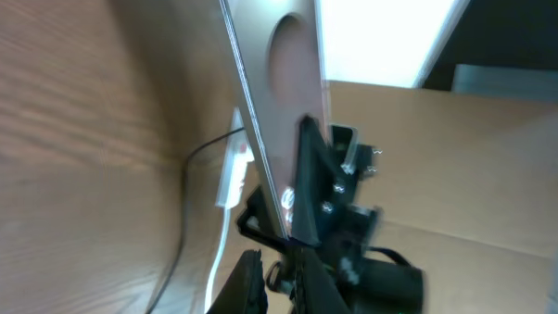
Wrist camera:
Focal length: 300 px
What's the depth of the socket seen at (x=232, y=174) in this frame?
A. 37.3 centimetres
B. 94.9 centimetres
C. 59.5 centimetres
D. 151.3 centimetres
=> C. 59.5 centimetres
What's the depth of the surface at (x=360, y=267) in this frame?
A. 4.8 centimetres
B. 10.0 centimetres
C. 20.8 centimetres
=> C. 20.8 centimetres
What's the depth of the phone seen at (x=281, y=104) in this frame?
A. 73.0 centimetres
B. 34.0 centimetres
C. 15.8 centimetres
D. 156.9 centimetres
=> C. 15.8 centimetres
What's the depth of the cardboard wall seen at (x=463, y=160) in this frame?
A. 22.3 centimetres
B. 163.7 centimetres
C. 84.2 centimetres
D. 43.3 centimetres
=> C. 84.2 centimetres
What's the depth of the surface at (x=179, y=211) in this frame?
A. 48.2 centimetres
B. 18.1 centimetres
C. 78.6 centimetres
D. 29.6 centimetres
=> A. 48.2 centimetres
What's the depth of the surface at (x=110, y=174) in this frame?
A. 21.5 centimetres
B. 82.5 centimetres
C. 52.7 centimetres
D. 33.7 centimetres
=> D. 33.7 centimetres
